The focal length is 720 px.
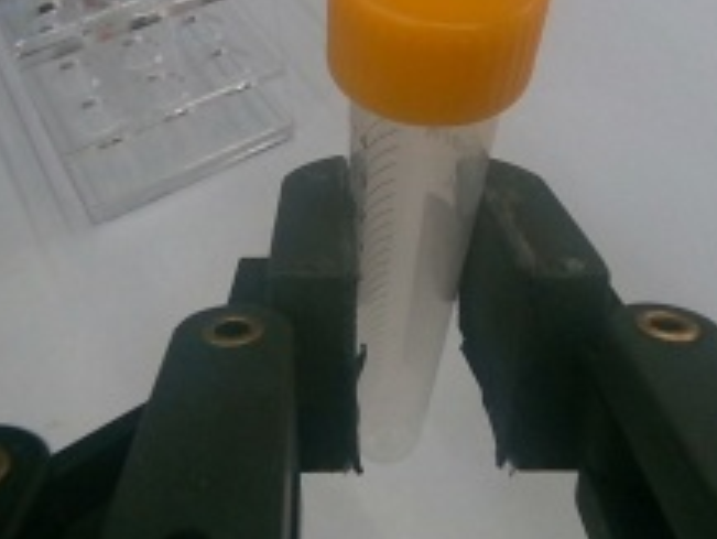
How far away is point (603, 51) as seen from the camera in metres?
0.293

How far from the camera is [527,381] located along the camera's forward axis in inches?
3.07

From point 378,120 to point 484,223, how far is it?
0.027 m

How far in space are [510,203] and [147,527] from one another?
0.177 feet

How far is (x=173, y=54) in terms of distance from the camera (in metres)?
0.254

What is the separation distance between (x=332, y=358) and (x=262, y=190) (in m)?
0.187

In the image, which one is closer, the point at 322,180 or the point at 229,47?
the point at 322,180

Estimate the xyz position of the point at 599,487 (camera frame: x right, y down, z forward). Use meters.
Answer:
(0.025, 0.022, 0.075)

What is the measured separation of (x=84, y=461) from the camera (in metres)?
0.066

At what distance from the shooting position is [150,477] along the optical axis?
0.179 feet

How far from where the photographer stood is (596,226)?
9.48 inches

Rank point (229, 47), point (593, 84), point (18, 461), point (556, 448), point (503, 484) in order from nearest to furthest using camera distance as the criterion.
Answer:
point (18, 461) → point (556, 448) → point (503, 484) → point (229, 47) → point (593, 84)

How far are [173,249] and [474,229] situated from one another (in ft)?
0.568

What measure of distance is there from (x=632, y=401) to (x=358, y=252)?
1.25 inches

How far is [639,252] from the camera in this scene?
23.4 centimetres

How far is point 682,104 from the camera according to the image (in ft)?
0.896

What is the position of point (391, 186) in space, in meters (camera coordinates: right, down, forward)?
(0.003, -0.008, 0.070)

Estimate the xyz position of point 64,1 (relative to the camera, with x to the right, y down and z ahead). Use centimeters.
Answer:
(-8.9, -8.1, 21.2)

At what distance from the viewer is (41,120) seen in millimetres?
282

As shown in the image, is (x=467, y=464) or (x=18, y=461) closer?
(x=18, y=461)

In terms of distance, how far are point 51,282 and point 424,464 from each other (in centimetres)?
13.5

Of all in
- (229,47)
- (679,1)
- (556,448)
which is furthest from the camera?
(679,1)

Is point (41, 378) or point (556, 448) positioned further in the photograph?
point (41, 378)
